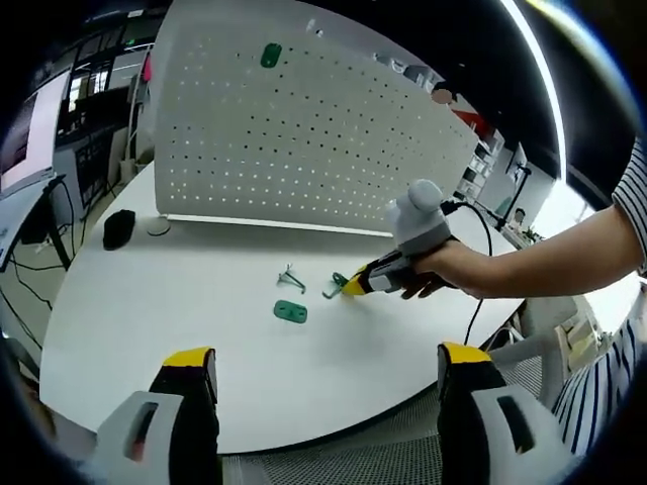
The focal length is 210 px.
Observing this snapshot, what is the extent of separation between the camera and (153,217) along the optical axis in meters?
0.319

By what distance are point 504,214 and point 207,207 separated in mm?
2331

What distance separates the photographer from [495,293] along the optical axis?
6.99 inches

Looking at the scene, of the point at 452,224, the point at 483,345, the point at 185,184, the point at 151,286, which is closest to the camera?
the point at 151,286

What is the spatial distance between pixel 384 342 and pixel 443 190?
1.455ft

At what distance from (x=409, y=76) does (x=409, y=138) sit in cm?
264.0

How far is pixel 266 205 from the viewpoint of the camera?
1.289 ft

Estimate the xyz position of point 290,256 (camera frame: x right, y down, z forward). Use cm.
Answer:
(-6.1, 1.2, 37.2)

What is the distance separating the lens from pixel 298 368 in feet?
0.718

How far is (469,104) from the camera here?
106.64 inches

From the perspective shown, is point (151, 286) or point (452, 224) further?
point (452, 224)

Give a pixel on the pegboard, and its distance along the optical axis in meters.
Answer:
[303,131], 0.322 meters

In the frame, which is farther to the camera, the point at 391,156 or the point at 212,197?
the point at 391,156

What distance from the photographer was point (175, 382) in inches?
2.38

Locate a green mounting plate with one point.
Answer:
[270,55]

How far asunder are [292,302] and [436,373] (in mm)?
247

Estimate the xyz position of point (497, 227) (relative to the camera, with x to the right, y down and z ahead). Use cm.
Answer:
(174.4, -21.6, 163.8)

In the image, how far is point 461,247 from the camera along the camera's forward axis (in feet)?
0.688

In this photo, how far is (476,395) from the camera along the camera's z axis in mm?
51
